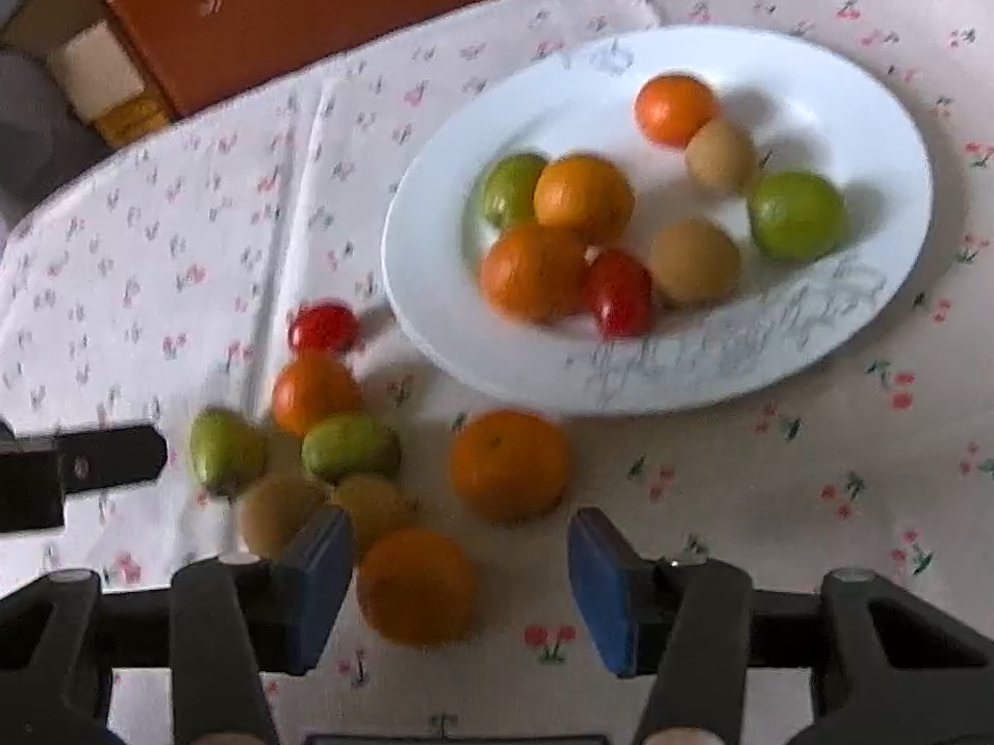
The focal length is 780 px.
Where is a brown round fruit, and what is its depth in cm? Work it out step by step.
Position in the image: (693, 260)
Edges: (678, 222), (713, 303)
Span in pixels = sqrt((713 - 678)^2 + (303 - 222)^2) = 88 px
Actual span ≈ 2.7 cm
Depth = focal length * actual span / span in pixels = 780 * 2.7 / 88 = 23.9 cm
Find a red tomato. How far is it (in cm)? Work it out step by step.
Position in the image: (323, 326)
Edges: (290, 327), (358, 327)
Span in pixels = 358 - 290 = 68 px
Actual span ≈ 2.5 cm
Depth = focal length * actual span / span in pixels = 780 * 2.5 / 68 = 28.7 cm
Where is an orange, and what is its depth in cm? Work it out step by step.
Position in the image: (508, 458)
Edges: (449, 466), (570, 466)
Span in pixels = 570 - 449 = 121 px
Actual span ≈ 3.4 cm
Depth = focal length * actual span / span in pixels = 780 * 3.4 / 121 = 21.9 cm
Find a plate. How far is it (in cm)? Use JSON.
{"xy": [809, 105], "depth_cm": 27.3}
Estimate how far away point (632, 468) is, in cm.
21.3
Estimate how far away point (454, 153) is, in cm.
32.3
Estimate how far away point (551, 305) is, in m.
0.242
